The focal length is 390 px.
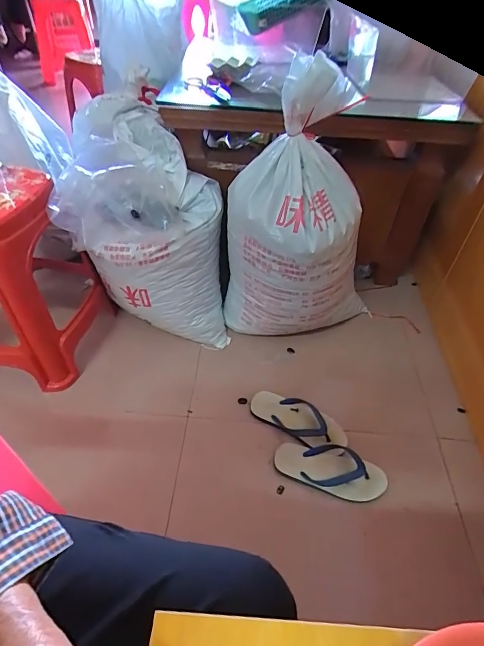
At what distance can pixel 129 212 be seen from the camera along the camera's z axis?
82.0 centimetres

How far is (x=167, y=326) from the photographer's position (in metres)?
1.032

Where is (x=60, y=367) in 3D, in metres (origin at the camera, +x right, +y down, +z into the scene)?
(-0.437, 0.108, 0.935)

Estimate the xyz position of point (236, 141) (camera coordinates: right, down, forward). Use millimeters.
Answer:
(-16, -563, 1206)

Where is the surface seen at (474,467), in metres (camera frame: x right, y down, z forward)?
(0.510, 0.318, 0.852)

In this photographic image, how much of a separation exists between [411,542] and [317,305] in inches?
21.07

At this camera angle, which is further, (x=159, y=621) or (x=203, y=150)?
(x=203, y=150)

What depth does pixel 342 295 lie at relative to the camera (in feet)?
3.231

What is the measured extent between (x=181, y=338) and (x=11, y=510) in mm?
791

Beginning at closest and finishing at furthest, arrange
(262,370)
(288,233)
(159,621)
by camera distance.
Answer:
(159,621) → (288,233) → (262,370)

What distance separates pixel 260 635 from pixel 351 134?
3.205 ft

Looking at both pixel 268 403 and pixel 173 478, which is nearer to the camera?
pixel 173 478

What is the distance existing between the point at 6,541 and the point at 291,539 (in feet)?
2.109

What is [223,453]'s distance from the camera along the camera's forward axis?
0.864 m

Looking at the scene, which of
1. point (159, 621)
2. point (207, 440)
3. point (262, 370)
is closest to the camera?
point (159, 621)

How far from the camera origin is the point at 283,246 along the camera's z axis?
0.820m

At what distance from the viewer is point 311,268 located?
84.8 cm

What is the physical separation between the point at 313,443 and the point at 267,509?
0.554ft

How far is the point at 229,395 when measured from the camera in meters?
0.968

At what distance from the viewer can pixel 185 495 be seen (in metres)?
0.824

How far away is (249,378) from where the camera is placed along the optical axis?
3.264ft

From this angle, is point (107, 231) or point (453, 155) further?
point (453, 155)

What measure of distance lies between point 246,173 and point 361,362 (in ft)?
1.883
